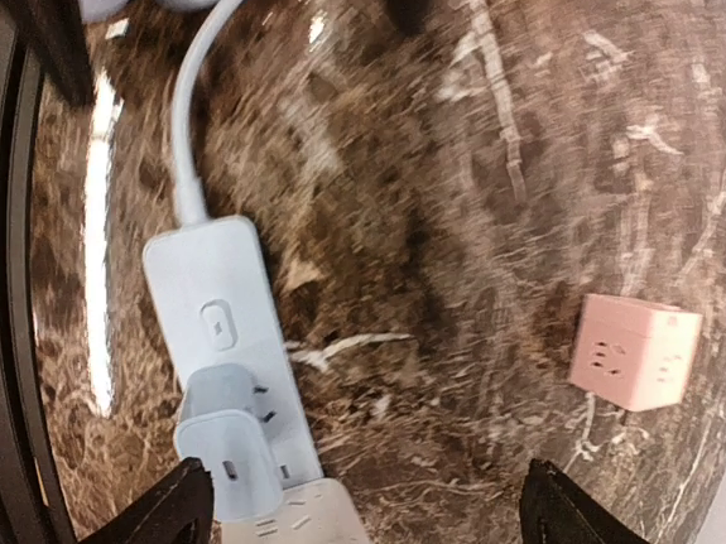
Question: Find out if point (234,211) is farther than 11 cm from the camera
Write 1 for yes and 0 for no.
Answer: 1

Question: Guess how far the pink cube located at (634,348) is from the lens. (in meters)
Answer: Roughly 0.205 m from the viewpoint.

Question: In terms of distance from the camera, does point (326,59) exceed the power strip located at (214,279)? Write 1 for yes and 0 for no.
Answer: 1

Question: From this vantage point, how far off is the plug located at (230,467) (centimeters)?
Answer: The depth is 12.1 cm.

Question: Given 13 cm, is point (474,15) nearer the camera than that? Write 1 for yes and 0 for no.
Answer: 0

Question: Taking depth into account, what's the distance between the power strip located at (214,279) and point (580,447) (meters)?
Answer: That's roughly 0.274 m.

